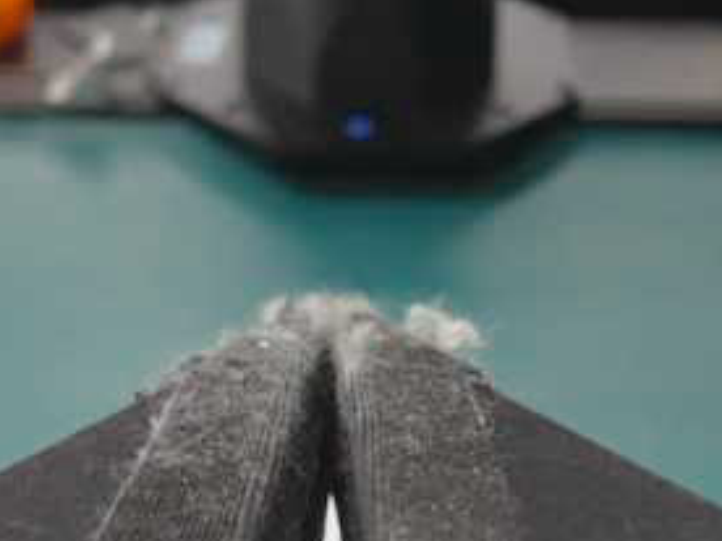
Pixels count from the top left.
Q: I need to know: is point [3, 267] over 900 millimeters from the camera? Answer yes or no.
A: No
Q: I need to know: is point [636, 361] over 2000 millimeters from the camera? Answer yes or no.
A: No
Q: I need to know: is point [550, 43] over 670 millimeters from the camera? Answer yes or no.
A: Yes
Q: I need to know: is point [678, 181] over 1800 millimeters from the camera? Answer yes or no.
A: No
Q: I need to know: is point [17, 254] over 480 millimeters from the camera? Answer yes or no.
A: Yes
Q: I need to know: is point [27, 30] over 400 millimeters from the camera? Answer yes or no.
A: Yes
